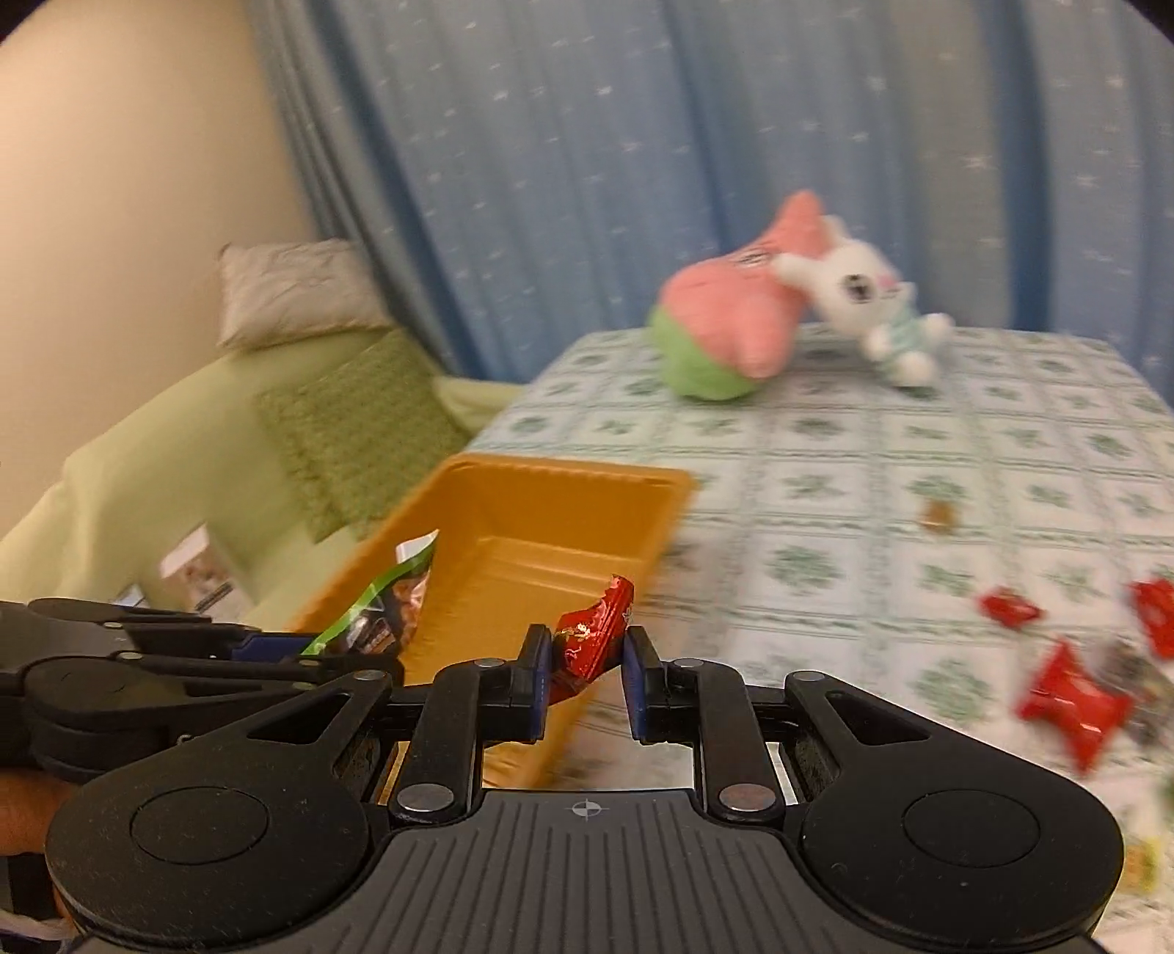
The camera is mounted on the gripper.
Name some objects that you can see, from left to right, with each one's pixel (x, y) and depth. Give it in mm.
- beige pillow: [273, 293]; 1110 mm
- green cushion: [353, 440]; 1143 mm
- orange plastic tray: [522, 542]; 445 mm
- pink plush toy: [723, 326]; 478 mm
- white rabbit plush toy: [853, 288]; 445 mm
- small brown candy: [939, 516]; 332 mm

